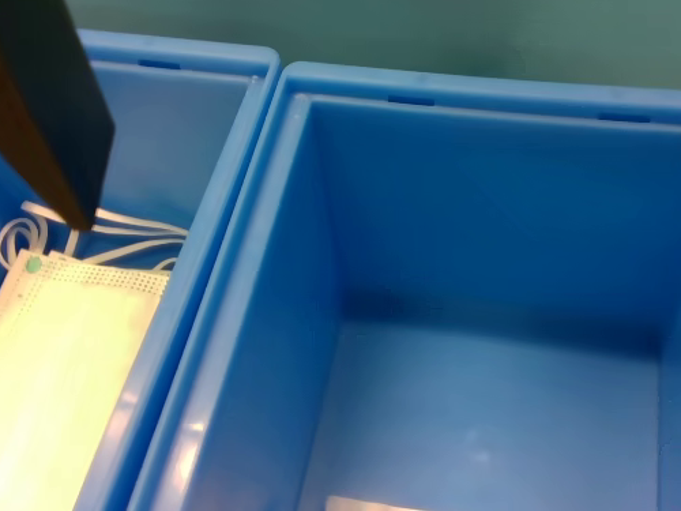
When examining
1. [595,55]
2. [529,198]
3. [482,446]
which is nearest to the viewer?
[529,198]

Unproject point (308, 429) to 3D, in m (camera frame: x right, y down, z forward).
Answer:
(-0.012, 0.066, 0.320)

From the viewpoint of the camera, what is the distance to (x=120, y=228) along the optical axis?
36.8 cm

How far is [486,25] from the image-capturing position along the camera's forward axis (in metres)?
0.45

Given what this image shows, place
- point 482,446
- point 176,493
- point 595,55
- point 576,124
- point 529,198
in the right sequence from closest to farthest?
point 176,493 < point 576,124 < point 529,198 < point 482,446 < point 595,55

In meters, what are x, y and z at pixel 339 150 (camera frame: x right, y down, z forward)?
(0.000, -0.036, 0.288)

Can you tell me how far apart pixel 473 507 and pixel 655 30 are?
272 mm

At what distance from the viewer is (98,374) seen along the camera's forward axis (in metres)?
0.34

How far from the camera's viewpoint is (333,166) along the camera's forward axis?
0.29 metres

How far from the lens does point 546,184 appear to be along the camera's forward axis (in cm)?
27.9

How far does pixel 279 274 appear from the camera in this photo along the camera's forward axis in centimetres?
26.0

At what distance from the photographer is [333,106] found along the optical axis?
270 millimetres

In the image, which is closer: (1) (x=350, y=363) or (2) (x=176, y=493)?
(2) (x=176, y=493)

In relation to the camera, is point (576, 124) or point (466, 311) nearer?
point (576, 124)

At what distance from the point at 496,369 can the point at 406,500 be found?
0.06 m

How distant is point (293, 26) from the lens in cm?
46.1

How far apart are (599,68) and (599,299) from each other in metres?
0.15

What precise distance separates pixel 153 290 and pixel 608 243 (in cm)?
19.0

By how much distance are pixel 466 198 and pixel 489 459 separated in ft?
0.33

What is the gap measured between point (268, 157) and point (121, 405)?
8.9 centimetres

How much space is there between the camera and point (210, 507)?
22.0 cm

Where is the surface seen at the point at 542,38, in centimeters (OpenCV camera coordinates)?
(10.7, -11.5, 43.9)

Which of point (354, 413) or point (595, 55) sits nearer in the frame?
point (354, 413)
